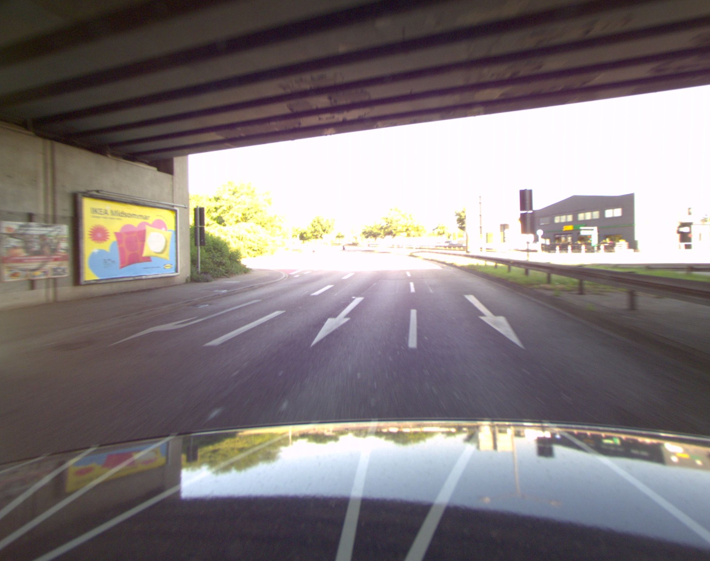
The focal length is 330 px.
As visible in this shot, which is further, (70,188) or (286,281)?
(286,281)

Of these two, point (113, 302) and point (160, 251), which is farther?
point (160, 251)

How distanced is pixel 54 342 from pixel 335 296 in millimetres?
7063

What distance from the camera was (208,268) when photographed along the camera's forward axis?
692 inches

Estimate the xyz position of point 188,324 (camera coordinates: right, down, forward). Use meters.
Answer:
(-3.90, 1.02, 8.32)

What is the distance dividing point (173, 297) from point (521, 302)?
10966mm

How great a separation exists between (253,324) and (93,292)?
649 cm

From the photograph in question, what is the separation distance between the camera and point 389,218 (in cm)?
6262

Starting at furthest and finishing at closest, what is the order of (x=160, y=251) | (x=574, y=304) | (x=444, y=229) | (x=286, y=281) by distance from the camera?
(x=444, y=229) → (x=286, y=281) → (x=160, y=251) → (x=574, y=304)

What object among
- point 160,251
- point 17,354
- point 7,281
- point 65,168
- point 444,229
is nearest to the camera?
point 17,354

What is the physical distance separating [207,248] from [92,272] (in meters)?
9.25

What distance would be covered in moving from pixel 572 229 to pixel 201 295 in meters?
52.5

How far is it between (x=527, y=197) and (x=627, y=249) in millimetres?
36789

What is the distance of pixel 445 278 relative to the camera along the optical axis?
1580 centimetres

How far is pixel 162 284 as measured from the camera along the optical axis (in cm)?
1344

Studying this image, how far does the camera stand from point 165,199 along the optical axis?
13392mm

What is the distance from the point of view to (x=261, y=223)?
6113 cm

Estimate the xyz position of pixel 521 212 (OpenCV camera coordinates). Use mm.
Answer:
(6617, -2674, 12591)

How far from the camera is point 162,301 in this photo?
35.4 ft

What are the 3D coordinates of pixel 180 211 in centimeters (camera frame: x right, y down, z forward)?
(-690, -283, 1367)

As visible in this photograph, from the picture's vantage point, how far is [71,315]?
8.82 metres

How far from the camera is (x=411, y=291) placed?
1203 centimetres

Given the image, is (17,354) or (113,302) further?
(113,302)
